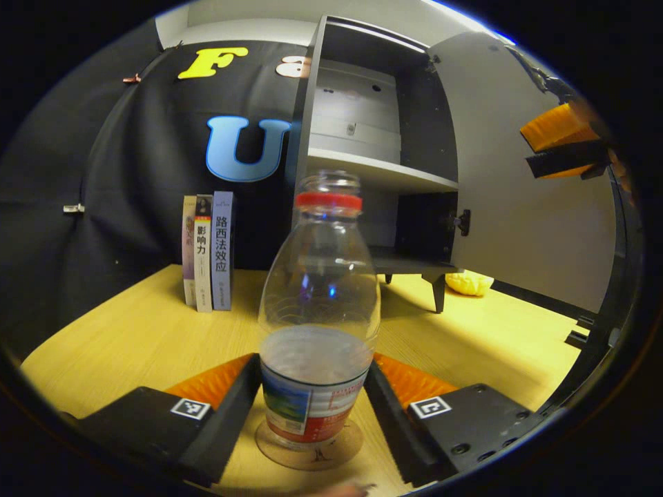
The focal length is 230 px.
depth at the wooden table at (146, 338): 226 mm.
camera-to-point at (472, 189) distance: 389 mm.
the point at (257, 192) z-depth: 698 mm.
